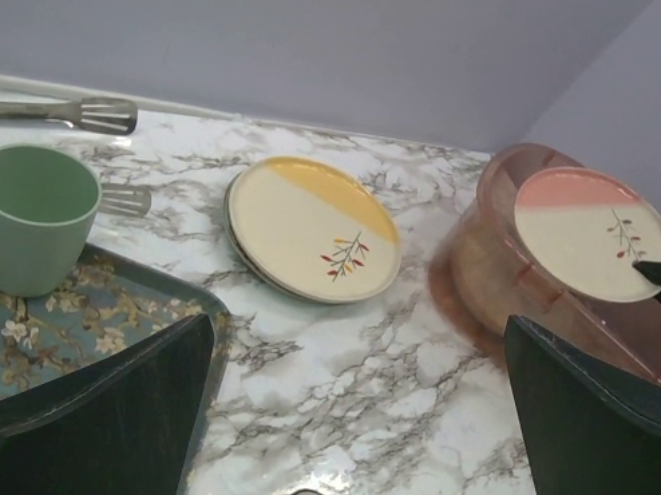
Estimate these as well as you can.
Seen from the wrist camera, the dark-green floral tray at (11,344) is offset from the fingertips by 27.0 centimeters to the left.
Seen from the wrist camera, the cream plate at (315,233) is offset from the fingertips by 6.6 centimeters to the left.
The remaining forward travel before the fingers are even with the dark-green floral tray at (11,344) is 12.2 centimeters.
